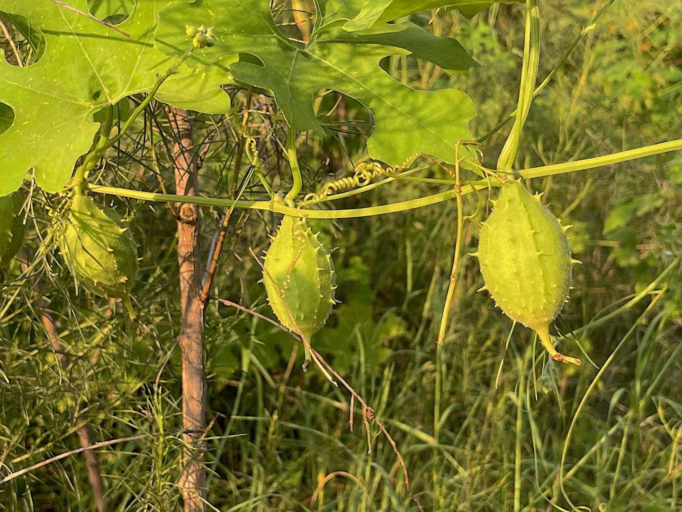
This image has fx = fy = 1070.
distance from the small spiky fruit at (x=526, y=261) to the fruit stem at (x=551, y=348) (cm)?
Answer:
3.2 cm
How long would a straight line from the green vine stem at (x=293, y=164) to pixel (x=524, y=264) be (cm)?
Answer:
9.6 cm
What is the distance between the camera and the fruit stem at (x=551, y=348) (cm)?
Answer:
36.8 cm
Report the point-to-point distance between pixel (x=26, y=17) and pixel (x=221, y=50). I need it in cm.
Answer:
7.8 cm
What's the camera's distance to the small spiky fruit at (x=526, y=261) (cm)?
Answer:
36.0 cm
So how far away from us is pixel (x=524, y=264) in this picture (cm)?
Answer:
36.1 cm
